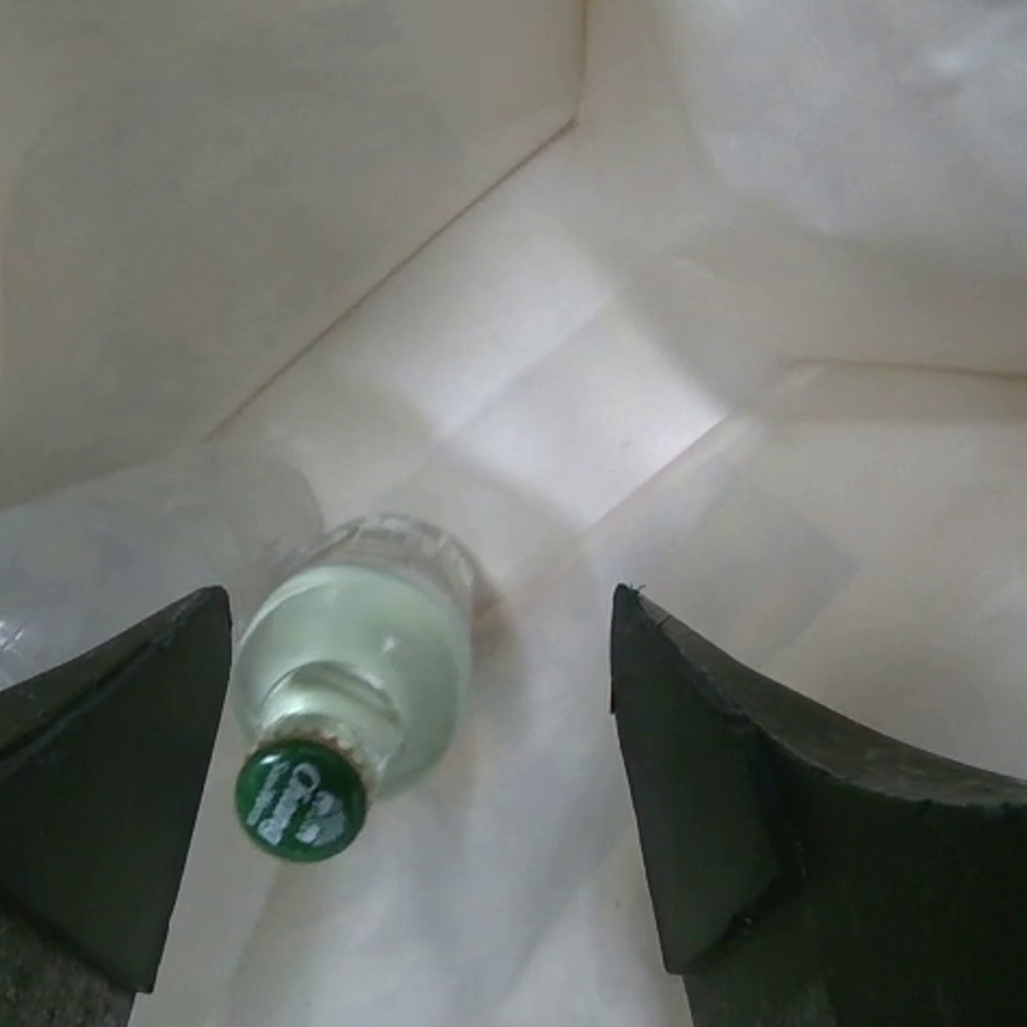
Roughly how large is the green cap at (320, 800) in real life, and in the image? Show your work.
Actual size ≈ 2.6 cm
Endpoints: (237, 800), (367, 800)
Size in pixels = 367 - 237 = 130 px
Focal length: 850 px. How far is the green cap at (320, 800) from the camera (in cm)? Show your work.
Distance from the camera = focal length · actual size / size in pixels = 850 · 2.6 / 130 = 17.0 cm
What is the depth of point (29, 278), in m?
0.160
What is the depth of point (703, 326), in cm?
30.7
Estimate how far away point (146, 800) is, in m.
0.108
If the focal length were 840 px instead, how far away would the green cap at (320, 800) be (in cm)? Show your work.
Distance from the camera = focal length · actual size / size in pixels = 840 · 2.6 / 130 = 16.8 cm
